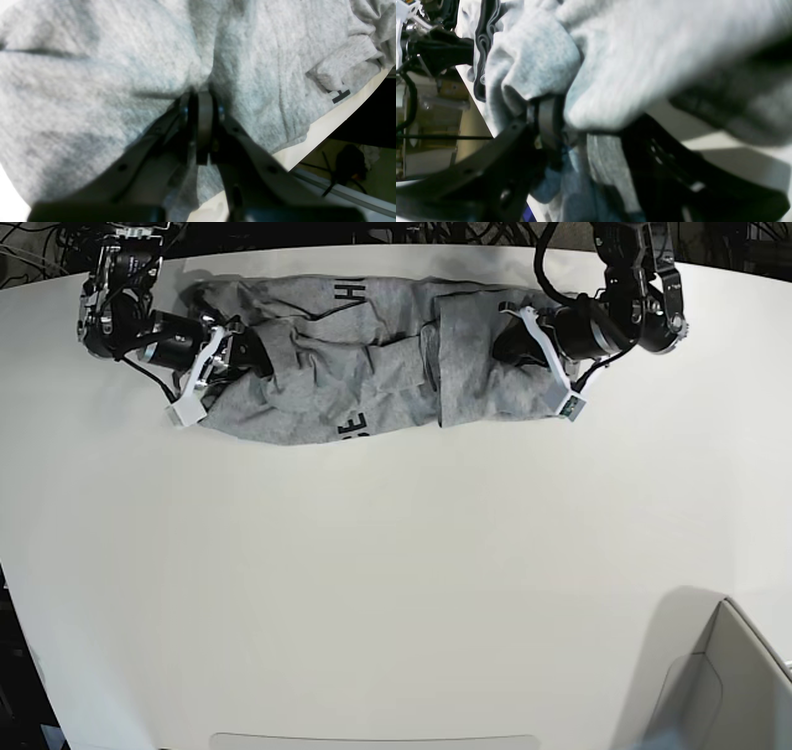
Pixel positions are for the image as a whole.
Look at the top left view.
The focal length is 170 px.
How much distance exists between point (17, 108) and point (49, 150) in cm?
2.6

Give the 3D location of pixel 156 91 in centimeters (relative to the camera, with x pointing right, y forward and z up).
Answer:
(-3.0, 11.3, 1.4)

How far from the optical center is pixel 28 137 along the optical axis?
0.087 meters

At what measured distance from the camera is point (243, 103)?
13.9 centimetres

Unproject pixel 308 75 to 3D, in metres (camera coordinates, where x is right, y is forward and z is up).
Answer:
(0.117, 0.183, 0.041)

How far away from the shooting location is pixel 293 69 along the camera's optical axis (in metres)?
0.163

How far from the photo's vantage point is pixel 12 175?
87mm

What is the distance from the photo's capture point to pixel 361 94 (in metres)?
0.248

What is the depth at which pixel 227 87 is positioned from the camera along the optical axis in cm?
13.4

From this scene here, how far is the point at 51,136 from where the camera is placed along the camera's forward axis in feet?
0.298

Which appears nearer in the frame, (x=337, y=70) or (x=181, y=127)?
(x=181, y=127)

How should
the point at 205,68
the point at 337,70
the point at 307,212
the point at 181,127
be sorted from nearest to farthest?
1. the point at 307,212
2. the point at 181,127
3. the point at 205,68
4. the point at 337,70

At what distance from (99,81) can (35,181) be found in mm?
65

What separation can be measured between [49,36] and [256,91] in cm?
14.0

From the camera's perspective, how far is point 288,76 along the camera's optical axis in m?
0.161

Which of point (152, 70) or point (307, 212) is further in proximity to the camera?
point (152, 70)

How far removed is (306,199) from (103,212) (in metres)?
0.058

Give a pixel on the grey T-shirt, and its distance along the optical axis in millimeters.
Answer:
(107, 61), 99 millimeters
